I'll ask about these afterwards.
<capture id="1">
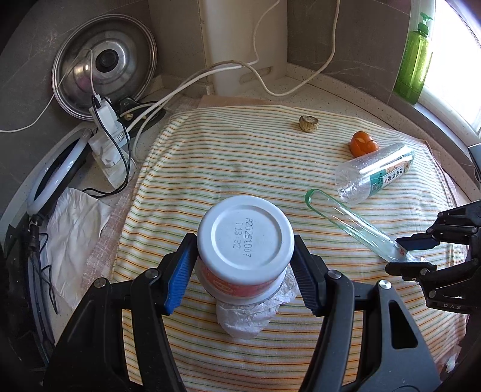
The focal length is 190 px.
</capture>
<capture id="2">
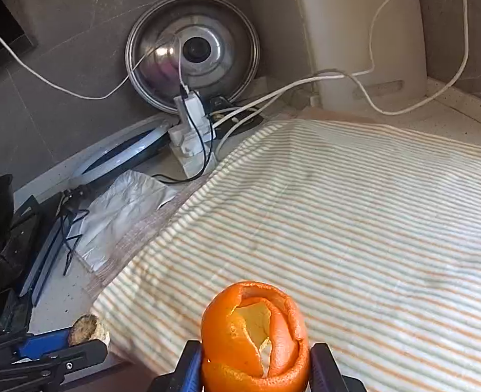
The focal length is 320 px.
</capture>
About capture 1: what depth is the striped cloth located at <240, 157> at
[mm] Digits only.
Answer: 262
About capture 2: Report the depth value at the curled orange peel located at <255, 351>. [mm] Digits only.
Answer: 93
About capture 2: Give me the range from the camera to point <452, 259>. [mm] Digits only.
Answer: 250
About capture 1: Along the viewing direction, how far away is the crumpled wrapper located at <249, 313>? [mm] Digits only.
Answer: 138
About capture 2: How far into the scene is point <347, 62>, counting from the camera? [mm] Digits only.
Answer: 545
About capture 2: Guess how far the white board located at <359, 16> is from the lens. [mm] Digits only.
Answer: 499
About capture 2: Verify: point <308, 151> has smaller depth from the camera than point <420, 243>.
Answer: No.
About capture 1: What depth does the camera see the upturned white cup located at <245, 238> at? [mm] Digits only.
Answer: 100
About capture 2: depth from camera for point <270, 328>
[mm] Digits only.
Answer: 103
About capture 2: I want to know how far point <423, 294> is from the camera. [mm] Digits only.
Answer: 228
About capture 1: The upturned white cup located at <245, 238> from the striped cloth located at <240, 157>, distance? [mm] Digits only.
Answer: 178
